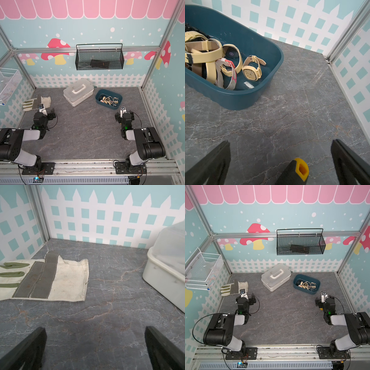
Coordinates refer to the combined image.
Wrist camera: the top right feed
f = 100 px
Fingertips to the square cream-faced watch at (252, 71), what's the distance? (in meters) 0.158 meters
